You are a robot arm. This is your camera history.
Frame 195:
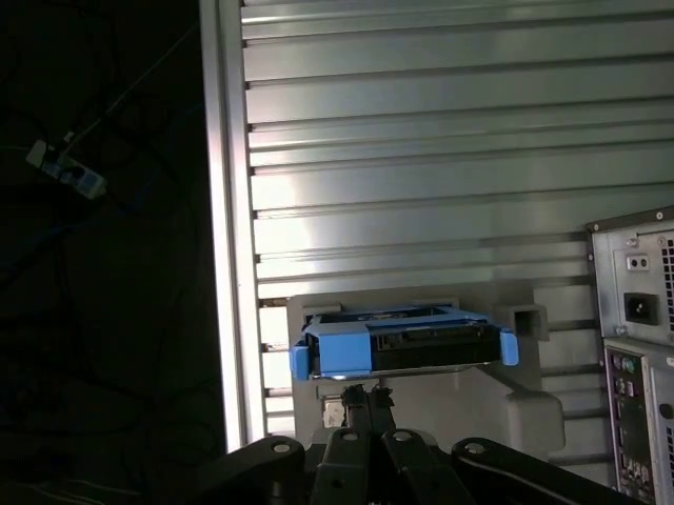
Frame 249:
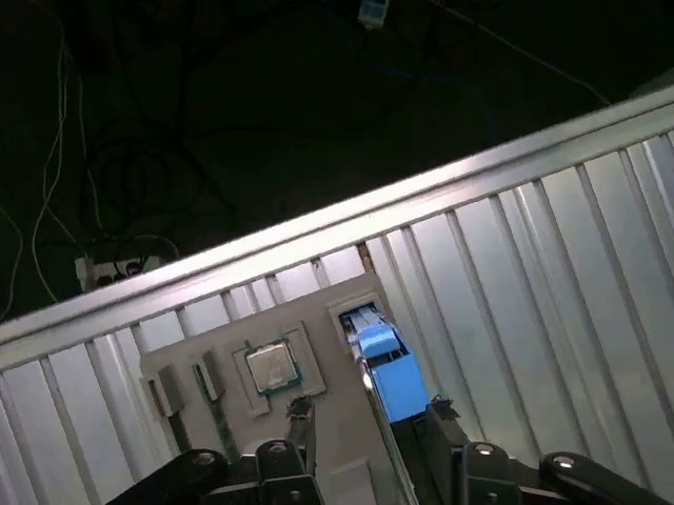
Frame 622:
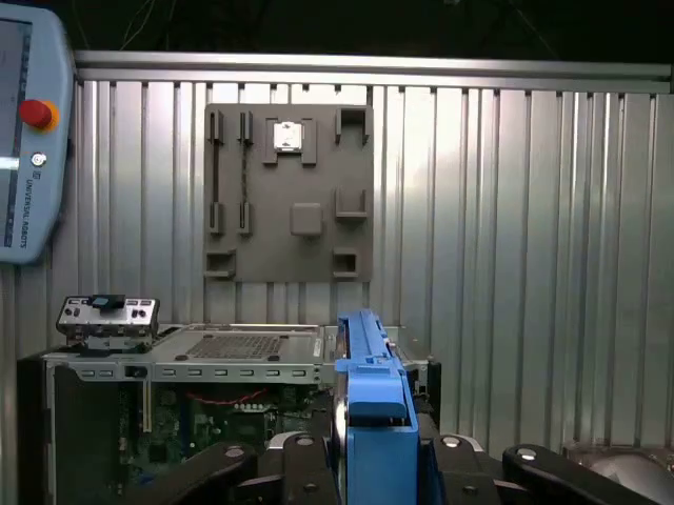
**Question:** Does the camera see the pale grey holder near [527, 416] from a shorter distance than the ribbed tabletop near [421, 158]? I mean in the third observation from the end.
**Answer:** yes

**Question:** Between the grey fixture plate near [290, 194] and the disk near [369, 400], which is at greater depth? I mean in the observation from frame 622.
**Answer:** the grey fixture plate

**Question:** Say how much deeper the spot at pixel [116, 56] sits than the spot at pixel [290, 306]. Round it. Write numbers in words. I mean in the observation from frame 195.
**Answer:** eighty-five centimetres

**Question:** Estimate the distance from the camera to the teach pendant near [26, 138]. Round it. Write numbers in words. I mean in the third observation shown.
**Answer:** forty-seven centimetres

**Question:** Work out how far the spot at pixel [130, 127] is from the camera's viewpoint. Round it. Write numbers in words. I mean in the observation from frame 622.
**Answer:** fifty-one centimetres

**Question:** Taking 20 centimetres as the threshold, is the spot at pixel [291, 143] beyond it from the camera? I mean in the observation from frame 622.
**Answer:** yes

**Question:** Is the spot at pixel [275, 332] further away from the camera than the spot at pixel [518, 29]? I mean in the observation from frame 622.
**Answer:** no

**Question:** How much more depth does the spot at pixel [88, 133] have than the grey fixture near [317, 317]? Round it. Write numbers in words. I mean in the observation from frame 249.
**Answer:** eighty-two centimetres

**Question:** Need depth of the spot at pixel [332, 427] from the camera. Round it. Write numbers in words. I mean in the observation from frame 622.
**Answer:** thirteen centimetres

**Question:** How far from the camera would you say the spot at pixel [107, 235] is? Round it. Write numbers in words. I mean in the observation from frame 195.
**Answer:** one hundred eighteen centimetres

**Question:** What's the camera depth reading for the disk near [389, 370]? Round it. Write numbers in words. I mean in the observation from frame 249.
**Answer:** nineteen centimetres

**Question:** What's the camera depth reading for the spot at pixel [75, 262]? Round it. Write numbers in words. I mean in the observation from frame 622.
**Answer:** fifty-one centimetres

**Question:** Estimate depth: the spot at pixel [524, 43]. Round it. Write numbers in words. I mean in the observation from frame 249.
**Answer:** one hundred nineteen centimetres

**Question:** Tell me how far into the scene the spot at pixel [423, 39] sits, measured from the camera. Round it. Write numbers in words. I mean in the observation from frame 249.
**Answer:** one hundred eighteen centimetres

